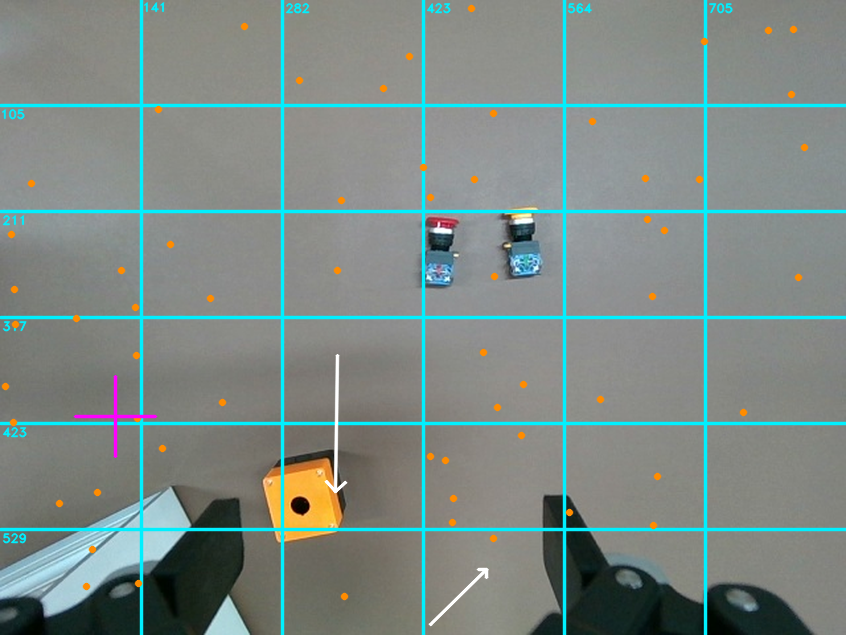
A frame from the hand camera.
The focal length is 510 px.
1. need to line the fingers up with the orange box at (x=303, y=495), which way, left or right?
left
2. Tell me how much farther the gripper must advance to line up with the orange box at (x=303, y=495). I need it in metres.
0.391 metres
